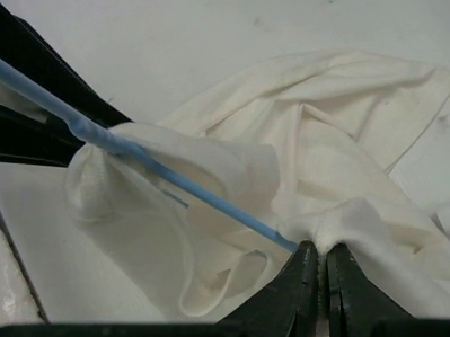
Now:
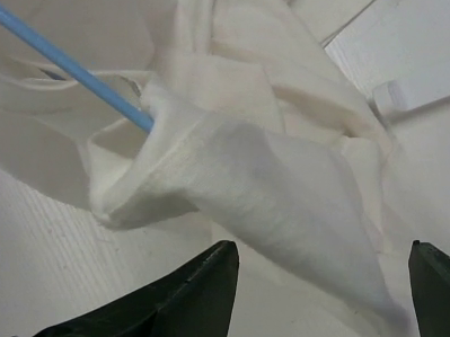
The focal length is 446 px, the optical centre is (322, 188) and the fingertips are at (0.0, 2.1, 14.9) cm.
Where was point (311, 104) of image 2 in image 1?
[385, 225]
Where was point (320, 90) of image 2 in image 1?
[392, 214]
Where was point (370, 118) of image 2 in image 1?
[438, 236]
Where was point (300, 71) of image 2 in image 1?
[372, 198]
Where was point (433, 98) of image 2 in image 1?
out of view
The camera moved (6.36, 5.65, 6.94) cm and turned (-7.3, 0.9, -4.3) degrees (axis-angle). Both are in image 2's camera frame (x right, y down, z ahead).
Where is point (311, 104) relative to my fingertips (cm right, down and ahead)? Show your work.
Match in image 1: (385, 225)
Lens distortion: small
With the camera's turn undone = (385, 225) rotated by (7.3, -0.9, 4.3) degrees = (377, 172)
Parallax in y = 172 - 104 = 68 px
Pixels from centre = 172 - 188 = -16 px
Depth = (focal length * move down - pixels from centre * move ahead) / parallax = (446 * 5.65 - (-16) * 6.94) / 68 = (2519.9 - (-111.04)) / 68 = 2630.94 / 68 = 38.7 cm
Right of the camera = (x - centre x) * depth / focal length = (311 - 322) * 38.7 / 446 = -1.0 cm
Down from the camera = (y - centre y) * depth / focal length = (104 - 188) * 38.7 / 446 = -7.3 cm
Offset = (right, down, depth) - fingertips = (-1.0, -7.3, 38.7) - (0.0, 2.1, 14.9) = (-1.0, -9.4, 23.8) cm
Is that point where the fingertips would close? no
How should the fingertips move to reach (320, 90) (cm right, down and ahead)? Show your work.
Match in image 1: (392, 214)
Lens distortion: small
With the camera's turn undone = (392, 214) rotated by (7.3, -0.9, 4.3) degrees = (385, 162)
Parallax in y = 162 - 90 = 72 px
Pixels from centre = 162 - 188 = -26 px
Depth = (focal length * move down - pixels from centre * move ahead) / parallax = (446 * 5.65 - (-26) * 6.94) / 72 = (2519.9 - (-180.44)) / 72 = 2700.34 / 72 = 37.5 cm
Right of the camera = (x - centre x) * depth / focal length = (320 - 322) * 37.5 / 446 = -0.2 cm
Down from the camera = (y - centre y) * depth / focal length = (90 - 188) * 37.5 / 446 = -8.2 cm
Offset = (right, down, depth) - fingertips = (-0.2, -8.2, 37.5) - (0.0, 2.1, 14.9) = (-0.2, -10.3, 22.6) cm
Is that point where the fingertips would close? no
